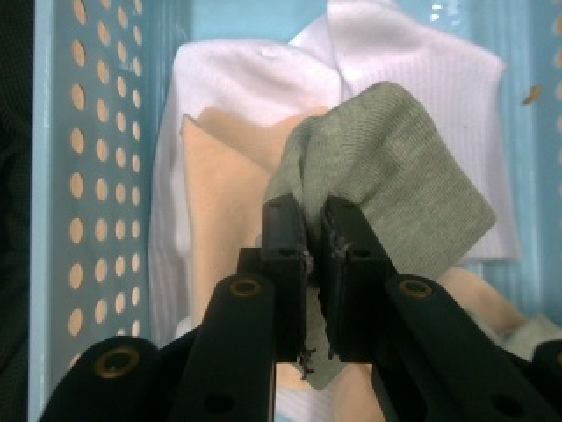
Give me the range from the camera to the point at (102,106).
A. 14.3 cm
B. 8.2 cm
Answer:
A. 14.3 cm
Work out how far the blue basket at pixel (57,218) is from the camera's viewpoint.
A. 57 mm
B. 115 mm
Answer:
B. 115 mm
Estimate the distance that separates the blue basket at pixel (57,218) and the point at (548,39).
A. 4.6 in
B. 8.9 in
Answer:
B. 8.9 in
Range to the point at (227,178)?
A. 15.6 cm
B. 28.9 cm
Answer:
A. 15.6 cm
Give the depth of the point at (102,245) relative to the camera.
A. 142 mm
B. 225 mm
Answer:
A. 142 mm
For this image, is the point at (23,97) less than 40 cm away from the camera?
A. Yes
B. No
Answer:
A. Yes
